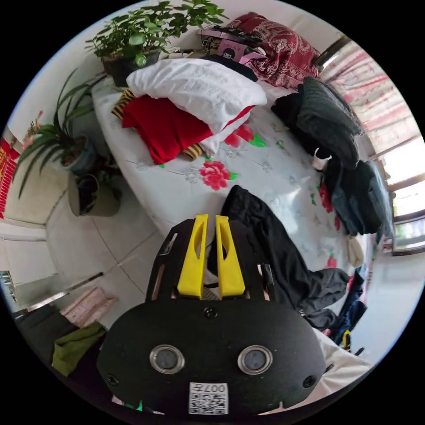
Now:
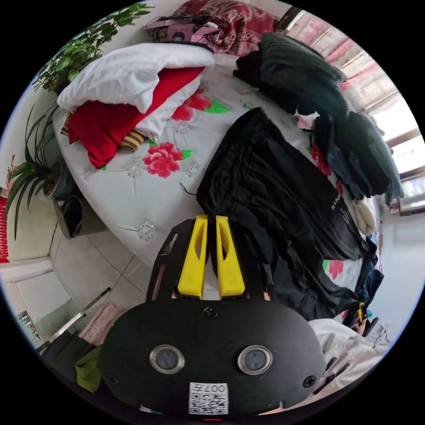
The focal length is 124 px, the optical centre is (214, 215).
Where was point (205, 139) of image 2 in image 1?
[247, 167]
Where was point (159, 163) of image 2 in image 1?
[212, 177]
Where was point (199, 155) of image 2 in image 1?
[241, 179]
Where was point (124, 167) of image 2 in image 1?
[182, 171]
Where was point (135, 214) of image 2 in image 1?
[187, 213]
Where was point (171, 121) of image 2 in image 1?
[224, 144]
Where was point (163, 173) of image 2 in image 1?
[214, 186]
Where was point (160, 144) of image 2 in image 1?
[213, 162]
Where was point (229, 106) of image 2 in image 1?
[267, 142]
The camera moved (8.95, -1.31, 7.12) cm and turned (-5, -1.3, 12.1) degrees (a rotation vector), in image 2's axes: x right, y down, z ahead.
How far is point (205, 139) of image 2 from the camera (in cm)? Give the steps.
Match in image 1: (247, 167)
Lens distortion: too large to triangulate
Depth ≈ 25.1 cm
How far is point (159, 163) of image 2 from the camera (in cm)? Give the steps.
Match in image 1: (212, 177)
Lens distortion: too large to triangulate
Depth ≈ 22.2 cm
